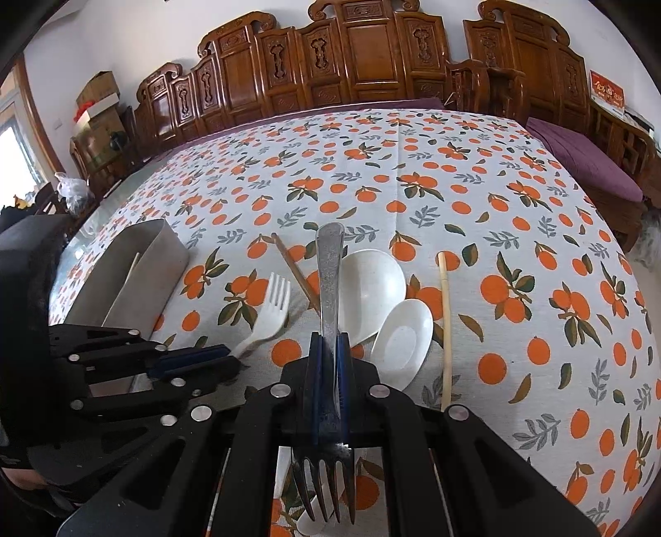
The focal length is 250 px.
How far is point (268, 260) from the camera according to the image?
0.231m

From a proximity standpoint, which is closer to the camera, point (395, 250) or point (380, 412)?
point (380, 412)

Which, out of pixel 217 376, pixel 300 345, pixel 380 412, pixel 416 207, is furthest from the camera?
pixel 416 207

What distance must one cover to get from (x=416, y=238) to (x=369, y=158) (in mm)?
177

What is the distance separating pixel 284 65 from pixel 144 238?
1218mm

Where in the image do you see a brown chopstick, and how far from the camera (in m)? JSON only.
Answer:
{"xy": [296, 271], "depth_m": 0.213}

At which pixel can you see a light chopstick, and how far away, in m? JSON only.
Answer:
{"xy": [447, 322], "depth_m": 0.156}

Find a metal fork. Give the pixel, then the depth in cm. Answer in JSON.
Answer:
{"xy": [329, 269], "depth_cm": 14.7}

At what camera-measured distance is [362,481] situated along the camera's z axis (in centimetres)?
10.7

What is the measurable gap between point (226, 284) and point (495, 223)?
0.869 ft

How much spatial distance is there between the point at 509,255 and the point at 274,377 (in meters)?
0.212

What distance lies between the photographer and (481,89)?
417 mm

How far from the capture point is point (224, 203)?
1.070ft

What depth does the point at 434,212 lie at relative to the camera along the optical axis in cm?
23.1

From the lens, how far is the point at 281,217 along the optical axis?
0.271 m

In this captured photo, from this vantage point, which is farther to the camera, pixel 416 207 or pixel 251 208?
pixel 251 208

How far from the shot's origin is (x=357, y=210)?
0.253 metres

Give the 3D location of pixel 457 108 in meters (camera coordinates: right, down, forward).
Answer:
(0.483, -0.640, 0.710)

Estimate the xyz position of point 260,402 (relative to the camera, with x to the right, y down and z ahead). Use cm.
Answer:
(-2.2, 4.0, 7.2)

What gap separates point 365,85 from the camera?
36.22 inches
